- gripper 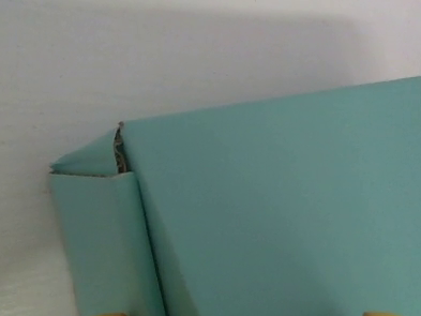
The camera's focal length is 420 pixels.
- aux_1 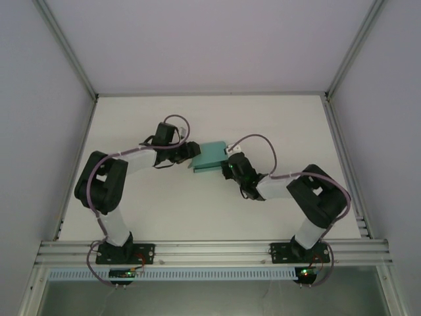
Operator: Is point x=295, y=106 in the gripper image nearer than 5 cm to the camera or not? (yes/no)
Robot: no
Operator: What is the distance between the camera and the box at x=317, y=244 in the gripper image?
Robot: Depth: 9.8 cm.
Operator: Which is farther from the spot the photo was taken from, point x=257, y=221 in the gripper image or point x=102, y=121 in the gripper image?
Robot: Point x=102, y=121 in the gripper image is further.
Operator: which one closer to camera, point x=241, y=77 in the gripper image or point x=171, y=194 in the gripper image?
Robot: Point x=171, y=194 in the gripper image.
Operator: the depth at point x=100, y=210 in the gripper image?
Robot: The depth is 9.2 cm.
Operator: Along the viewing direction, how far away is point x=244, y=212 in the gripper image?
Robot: That's 9.2 cm.
